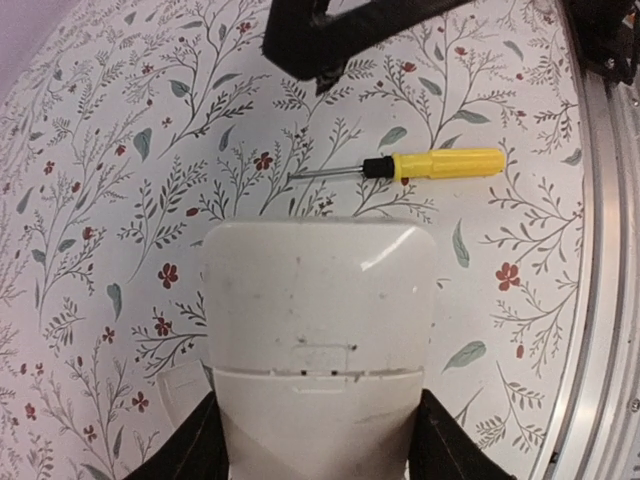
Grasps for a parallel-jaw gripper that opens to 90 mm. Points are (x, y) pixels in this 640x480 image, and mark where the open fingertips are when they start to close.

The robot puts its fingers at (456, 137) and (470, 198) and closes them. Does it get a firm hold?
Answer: Yes

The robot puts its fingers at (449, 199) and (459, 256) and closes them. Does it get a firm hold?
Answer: No

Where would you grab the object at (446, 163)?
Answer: [[429, 144], [440, 193]]

